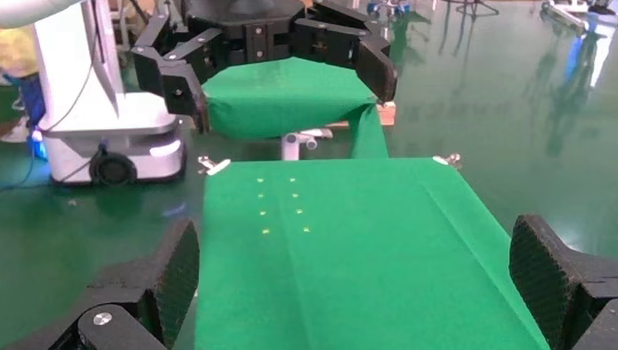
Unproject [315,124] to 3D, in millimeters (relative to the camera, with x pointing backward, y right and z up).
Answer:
(-1588, 23, 159)

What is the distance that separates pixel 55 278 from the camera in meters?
1.632

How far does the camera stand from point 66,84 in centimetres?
193.2

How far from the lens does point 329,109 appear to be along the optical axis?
157.2 cm

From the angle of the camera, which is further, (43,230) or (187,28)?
(43,230)

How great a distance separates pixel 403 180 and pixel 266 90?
64.9 cm

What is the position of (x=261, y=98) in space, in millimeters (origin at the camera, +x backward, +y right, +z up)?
(-1530, -144, 228)

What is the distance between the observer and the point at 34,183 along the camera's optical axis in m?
2.111

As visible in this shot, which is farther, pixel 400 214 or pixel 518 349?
pixel 400 214

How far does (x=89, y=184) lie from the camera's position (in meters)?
2.091

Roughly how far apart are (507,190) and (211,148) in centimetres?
133.8

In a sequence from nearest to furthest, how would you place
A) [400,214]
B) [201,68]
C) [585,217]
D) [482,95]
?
[201,68] → [400,214] → [585,217] → [482,95]

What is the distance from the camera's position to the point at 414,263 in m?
0.851

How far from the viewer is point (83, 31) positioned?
1.885 m

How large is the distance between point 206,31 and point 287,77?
1407 millimetres

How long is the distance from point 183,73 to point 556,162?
2.449 m

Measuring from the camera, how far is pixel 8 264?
1688 mm

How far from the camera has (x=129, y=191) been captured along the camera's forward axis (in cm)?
206.3

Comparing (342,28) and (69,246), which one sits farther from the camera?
(69,246)

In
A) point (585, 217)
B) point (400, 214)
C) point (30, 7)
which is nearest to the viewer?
point (30, 7)

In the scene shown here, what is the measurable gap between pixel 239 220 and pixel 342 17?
676 mm

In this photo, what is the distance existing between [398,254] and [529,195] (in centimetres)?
149.4

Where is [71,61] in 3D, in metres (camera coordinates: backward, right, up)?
(-1.906, -0.886, 0.423)
